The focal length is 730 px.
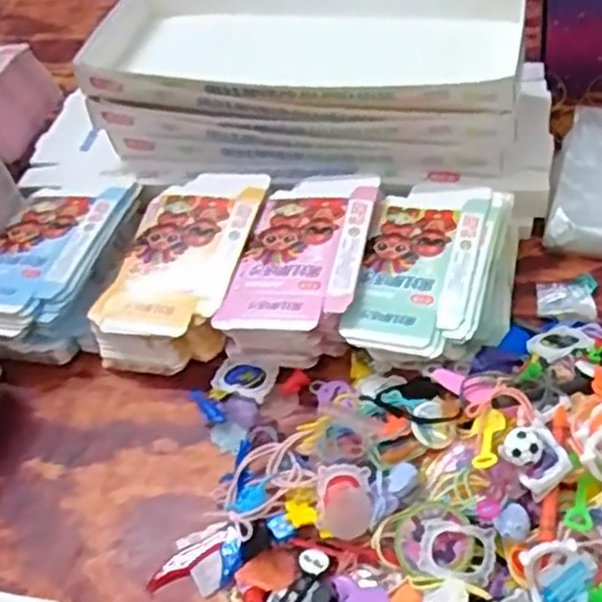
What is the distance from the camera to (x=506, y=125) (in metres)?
0.546

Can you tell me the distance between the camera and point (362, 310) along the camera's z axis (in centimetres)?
51.2

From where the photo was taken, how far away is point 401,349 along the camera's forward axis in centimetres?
48.6

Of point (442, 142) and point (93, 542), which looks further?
point (442, 142)

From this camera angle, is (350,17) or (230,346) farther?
(350,17)

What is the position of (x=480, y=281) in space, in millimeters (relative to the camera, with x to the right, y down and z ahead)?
(129, -14, 506)

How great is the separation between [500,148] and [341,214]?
0.142m

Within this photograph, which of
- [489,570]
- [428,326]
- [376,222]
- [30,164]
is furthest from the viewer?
[30,164]

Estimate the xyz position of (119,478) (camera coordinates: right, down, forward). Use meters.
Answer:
(-0.117, 0.120, 0.520)

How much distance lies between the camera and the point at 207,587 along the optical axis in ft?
1.496

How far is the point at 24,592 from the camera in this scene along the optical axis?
478 mm

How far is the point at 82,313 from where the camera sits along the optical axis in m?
0.575

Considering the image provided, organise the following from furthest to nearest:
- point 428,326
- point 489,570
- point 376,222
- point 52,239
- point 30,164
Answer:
point 30,164 > point 52,239 > point 376,222 > point 428,326 > point 489,570

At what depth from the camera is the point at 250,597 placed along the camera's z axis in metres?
0.438

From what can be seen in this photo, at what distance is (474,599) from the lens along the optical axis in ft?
1.270

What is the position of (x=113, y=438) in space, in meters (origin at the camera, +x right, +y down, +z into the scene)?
(-0.125, 0.096, 0.541)

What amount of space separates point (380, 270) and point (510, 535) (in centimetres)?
21.3

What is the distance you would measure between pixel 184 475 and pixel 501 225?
284mm

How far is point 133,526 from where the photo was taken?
49.5 cm

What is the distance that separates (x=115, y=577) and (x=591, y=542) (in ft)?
0.941

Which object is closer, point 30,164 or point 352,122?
point 352,122

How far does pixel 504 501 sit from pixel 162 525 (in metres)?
0.222

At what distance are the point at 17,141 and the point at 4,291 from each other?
0.560 feet
